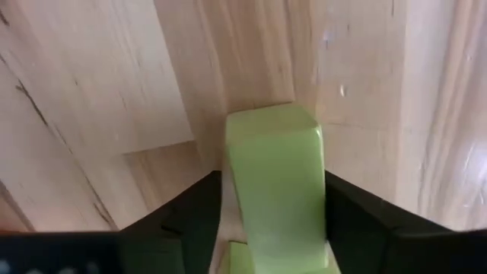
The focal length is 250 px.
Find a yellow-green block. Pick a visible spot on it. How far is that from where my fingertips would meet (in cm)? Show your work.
Where the fingertips would meet: pixel (272, 179), depth ≈ 10.9 cm
Yellow-green block: pixel (275, 167), depth ≈ 8.2 cm
Ahead = object depth - fingertip depth = 8.2 - 10.9 = -2.7 cm
Right of the fingertips ≈ -0.2 cm
Down from the fingertips ≈ -0.9 cm
Distance = √(ahead² + right² + down²) = √((-2.7)² + (-0.2)² + (-0.9)²) = 2.9 cm
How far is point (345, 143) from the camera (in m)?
0.110
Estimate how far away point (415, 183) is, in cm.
12.0
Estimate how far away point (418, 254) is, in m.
0.049
